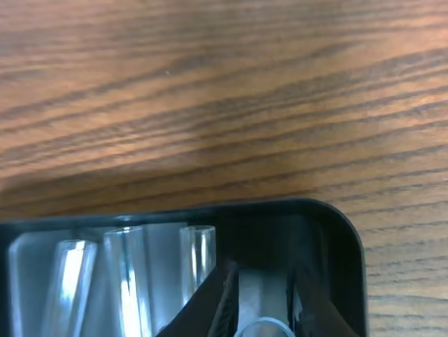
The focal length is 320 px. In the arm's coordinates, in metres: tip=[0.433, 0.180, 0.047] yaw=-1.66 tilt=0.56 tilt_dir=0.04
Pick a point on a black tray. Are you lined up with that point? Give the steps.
Black tray: at (270, 229)
Spot straight below the gripper: (272, 248)
Offset right in the image ≈ -0.001 m
Offset up in the image ≈ 0.009 m
Image right, in the arm's axes = (cos(yaw), sin(yaw)) = (cos(-1.66), sin(-1.66)) = (-0.089, -0.996)
Image up, in the arm's axes = (-sin(yaw), cos(yaw)) = (0.996, -0.089)
Move = offset right × image right + offset up × image up = -0.001 × (-0.089, -0.996) + 0.009 × (0.996, -0.089) = (0.009, 0.000) m
New position = tip + move = (0.433, 0.180) + (0.009, 0.000) = (0.442, 0.180) m
Length of the move = √(0.009² + 0.000²) = 0.009 m
Lined up (within 0.02 m)? 0.009 < 0.02, so yes
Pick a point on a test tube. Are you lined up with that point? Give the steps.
Test tube: at (74, 254)
Spot straight below the gripper: (272, 248)
Offset right in the image ≈ -0.101 m
Offset up in the image ≈ -0.006 m
Image right, in the arm's axes = (cos(yaw), sin(yaw)) = (cos(-1.66), sin(-1.66)) = (-0.089, -0.996)
Image up, in the arm's axes = (-sin(yaw), cos(yaw)) = (0.996, -0.089)
Move = offset right × image right + offset up × image up = -0.101 × (-0.089, -0.996) + (-0.006) × (0.996, -0.089) = (0.003, 0.101) m
New position = tip + move = (0.433, 0.180) + (0.003, 0.101) = (0.436, 0.281) m
Length of the move = √(0.003² + 0.101²) = 0.101 m
Lined up (within 0.02 m)? 0.101 ≥ 0.02, so no
